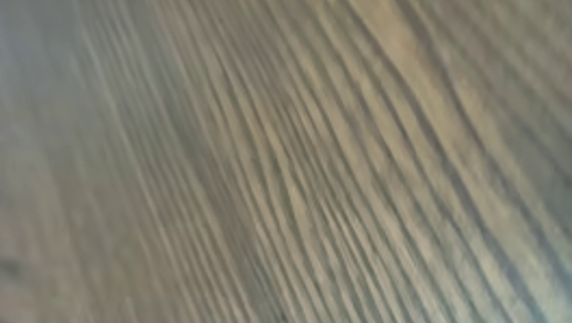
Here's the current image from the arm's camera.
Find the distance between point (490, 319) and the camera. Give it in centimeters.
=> About 14.9 centimeters from the camera.
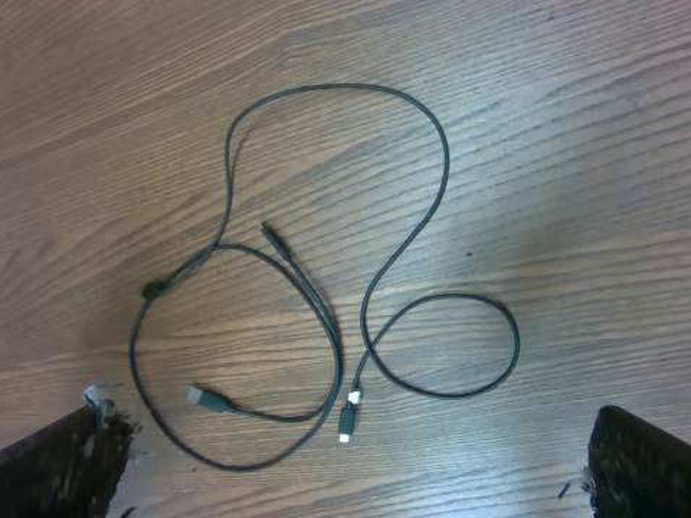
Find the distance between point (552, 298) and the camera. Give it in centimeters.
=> About 34.4 centimeters from the camera.
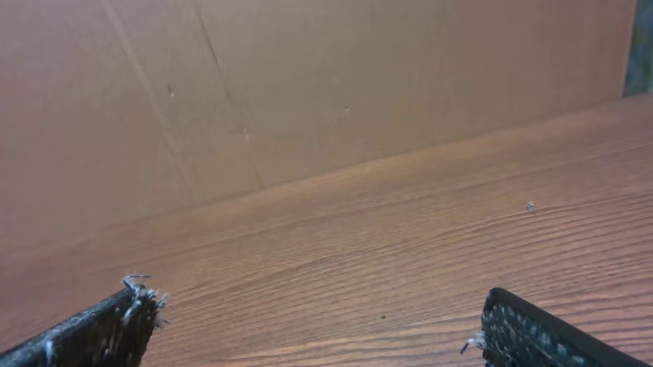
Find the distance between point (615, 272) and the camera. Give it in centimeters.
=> About 28.1 centimeters from the camera.
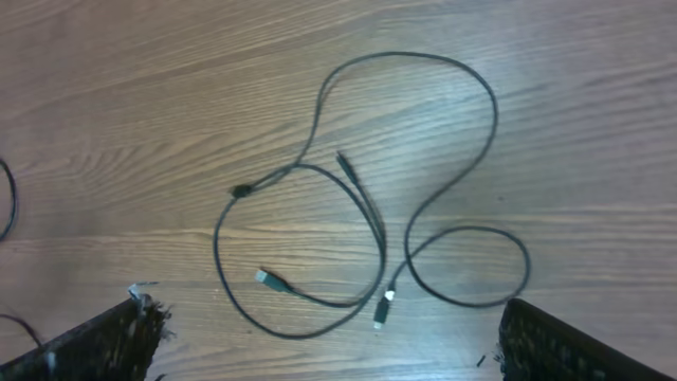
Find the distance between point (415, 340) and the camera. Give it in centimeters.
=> About 38.1 centimeters from the camera.
